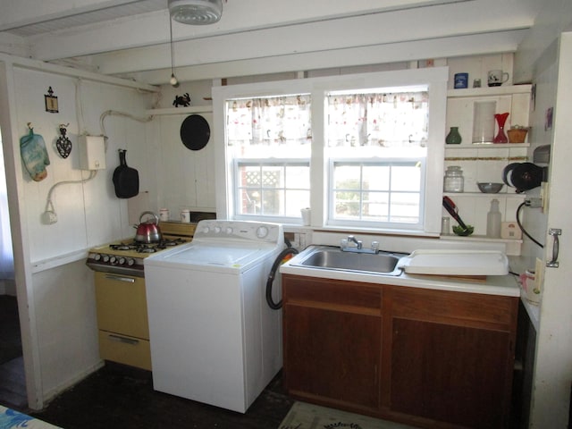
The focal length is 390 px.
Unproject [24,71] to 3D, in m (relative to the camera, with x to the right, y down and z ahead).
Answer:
(-1.65, -0.91, 2.47)

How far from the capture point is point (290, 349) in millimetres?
2496

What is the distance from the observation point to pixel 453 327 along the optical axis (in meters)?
2.11

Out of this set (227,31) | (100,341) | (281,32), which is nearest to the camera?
(227,31)

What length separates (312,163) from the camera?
9.52 ft

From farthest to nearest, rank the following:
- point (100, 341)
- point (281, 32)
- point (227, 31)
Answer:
point (100, 341), point (281, 32), point (227, 31)

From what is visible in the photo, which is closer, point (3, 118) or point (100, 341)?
point (3, 118)

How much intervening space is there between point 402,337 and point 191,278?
1.29m

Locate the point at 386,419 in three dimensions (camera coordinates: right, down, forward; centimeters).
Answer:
(60, 122, 233)

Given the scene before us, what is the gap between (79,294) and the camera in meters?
2.90

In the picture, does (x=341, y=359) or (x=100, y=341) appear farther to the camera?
(x=100, y=341)

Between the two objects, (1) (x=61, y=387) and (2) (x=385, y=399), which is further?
(1) (x=61, y=387)

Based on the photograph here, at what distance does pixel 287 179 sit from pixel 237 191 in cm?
46

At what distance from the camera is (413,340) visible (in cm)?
220

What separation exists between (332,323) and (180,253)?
1131 millimetres

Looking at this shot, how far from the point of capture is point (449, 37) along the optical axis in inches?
96.4

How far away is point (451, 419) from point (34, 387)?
2569 millimetres

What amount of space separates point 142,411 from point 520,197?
2.75m

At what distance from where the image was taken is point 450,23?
2207mm

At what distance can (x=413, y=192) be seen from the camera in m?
2.81

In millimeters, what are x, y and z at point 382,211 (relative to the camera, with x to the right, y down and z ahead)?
(720, -23, 2908)

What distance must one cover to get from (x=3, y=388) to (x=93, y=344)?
0.62m

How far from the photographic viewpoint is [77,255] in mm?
2832
